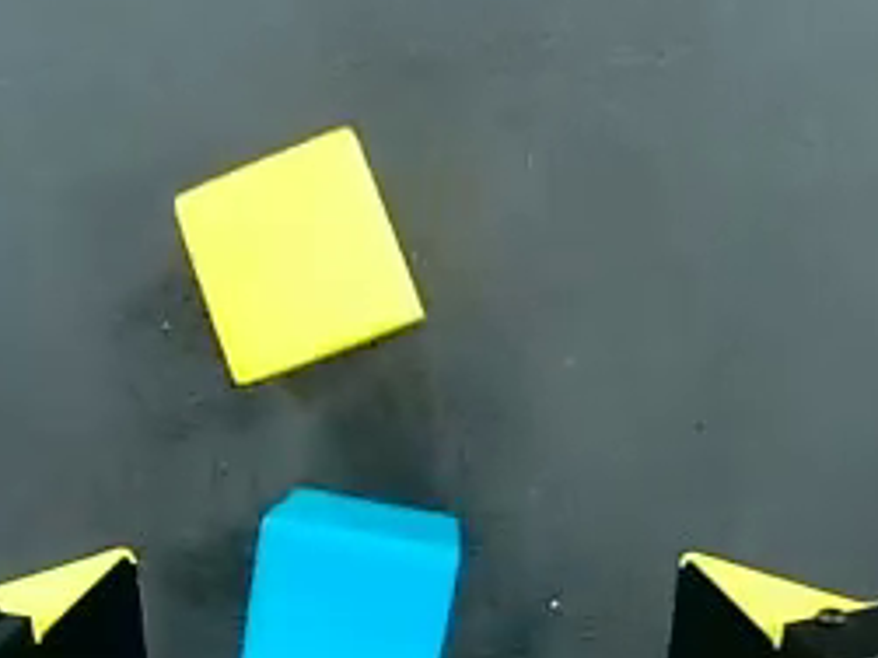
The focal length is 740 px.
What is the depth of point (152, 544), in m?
0.133
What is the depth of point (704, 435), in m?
0.128
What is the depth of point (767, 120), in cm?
13.3
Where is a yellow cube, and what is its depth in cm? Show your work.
Location: (299, 250)
Opposite edges: (258, 161), (332, 354)
Span in pixels = sqrt((332 - 258)^2 + (354 - 161)^2) = 207 px
Physical span ≈ 3.1 cm
Distance from the camera = focal length * physical span / span in pixels = 740 * 3.1 / 207 = 11.1 cm
